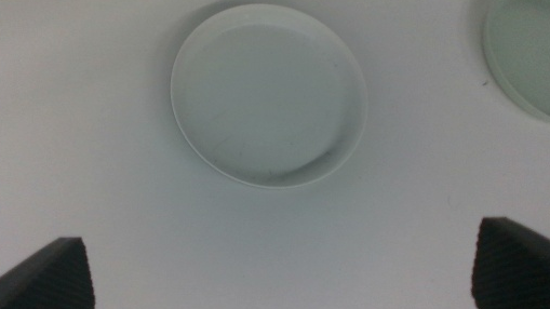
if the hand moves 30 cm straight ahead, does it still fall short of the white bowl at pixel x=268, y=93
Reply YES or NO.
YES.
